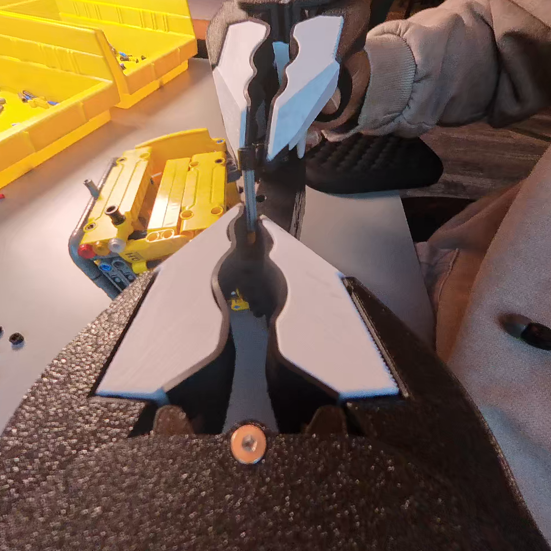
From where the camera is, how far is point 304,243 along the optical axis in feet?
0.954

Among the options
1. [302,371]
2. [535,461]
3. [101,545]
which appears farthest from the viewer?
[535,461]

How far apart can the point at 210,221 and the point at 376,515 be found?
13.4 centimetres

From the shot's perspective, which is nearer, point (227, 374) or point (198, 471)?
point (198, 471)

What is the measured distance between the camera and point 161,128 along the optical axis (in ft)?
1.299

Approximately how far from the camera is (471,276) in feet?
0.842

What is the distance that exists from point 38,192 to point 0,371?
19.4 centimetres

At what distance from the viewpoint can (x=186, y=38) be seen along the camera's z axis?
0.478 meters

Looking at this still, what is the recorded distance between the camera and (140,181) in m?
0.173

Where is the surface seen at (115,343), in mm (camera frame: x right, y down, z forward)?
(-39, 16, 74)

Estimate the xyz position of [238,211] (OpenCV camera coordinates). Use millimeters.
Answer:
(-16, -28, 127)

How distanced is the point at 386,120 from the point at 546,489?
27.1cm

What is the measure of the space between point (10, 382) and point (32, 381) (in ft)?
0.045

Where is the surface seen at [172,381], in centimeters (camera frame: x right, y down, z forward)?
(-2.2, 2.2, 6.6)

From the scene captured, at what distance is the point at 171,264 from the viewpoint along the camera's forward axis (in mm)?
100

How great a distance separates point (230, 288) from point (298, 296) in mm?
25

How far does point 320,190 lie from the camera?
1.111 ft

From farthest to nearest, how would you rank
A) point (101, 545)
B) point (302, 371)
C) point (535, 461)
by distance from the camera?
point (535, 461), point (302, 371), point (101, 545)

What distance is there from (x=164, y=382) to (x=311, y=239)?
0.796 ft

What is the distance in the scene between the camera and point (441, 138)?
189.8 cm

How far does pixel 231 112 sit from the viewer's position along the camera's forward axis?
13.5 centimetres
